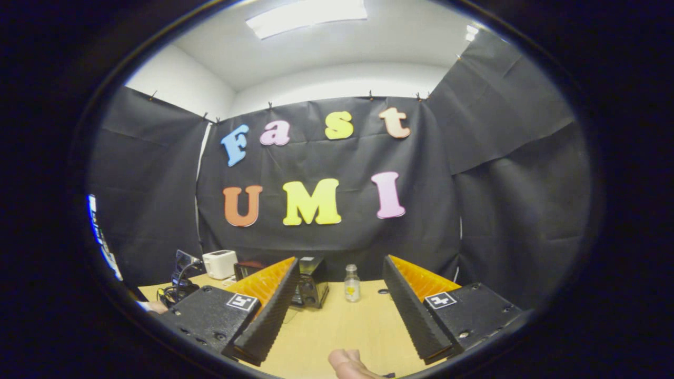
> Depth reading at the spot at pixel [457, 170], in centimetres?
85.5 cm.
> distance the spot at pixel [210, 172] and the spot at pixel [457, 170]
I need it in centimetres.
177.1 cm.
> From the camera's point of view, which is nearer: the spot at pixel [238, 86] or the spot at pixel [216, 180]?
The spot at pixel [216, 180].
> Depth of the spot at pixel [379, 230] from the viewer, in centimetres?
92.1 cm.
